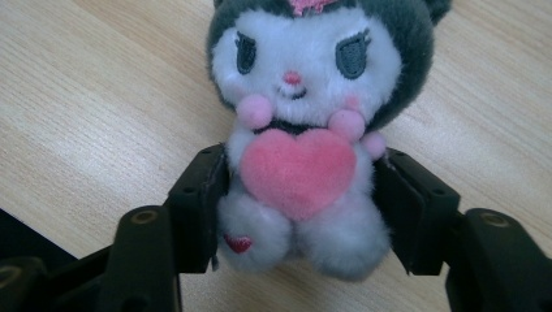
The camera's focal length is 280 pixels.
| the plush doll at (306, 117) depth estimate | 82 millimetres. |
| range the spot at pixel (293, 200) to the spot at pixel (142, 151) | 85 millimetres. |
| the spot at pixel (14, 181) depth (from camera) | 122 millimetres. |
